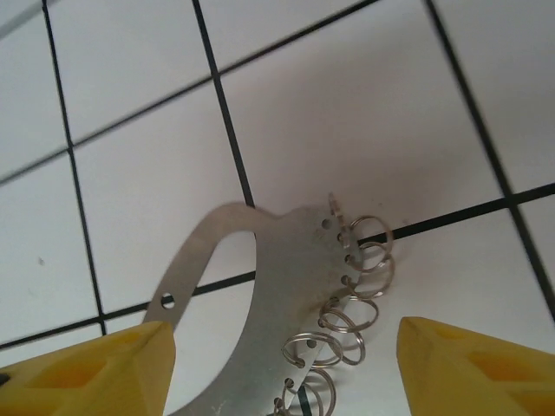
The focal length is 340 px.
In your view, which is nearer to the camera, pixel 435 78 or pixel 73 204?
pixel 435 78

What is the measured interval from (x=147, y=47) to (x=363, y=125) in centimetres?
12.8

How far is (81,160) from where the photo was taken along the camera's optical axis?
0.645 feet

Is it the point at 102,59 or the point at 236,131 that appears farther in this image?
the point at 102,59

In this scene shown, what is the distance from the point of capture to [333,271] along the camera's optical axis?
144 millimetres

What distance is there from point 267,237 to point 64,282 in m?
0.126

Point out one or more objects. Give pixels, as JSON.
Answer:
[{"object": "rings", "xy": [352, 287]}]

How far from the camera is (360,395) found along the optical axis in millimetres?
137

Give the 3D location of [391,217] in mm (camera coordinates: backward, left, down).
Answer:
(-139, -46, 3)

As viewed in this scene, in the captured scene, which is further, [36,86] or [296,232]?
[36,86]

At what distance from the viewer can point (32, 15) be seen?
0.220 metres

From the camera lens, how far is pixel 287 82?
158 millimetres

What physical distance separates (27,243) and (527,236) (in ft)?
0.842

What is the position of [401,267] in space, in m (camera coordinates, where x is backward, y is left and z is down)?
(-0.136, -0.049, 0.022)

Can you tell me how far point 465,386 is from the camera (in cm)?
6.2

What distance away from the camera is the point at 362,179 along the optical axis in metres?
0.144

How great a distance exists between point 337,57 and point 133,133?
114 mm

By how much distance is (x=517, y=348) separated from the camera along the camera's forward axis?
0.230 ft
